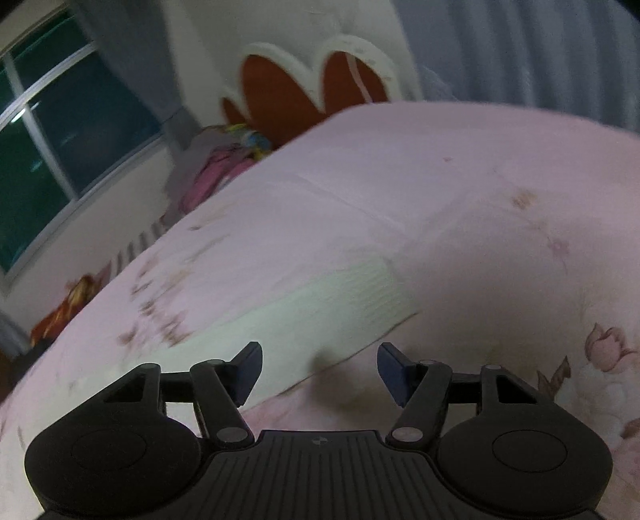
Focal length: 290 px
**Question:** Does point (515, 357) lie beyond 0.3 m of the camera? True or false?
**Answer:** False.

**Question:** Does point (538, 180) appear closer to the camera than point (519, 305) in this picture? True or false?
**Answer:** False.

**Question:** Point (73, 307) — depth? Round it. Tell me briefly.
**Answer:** It's 0.99 m away.

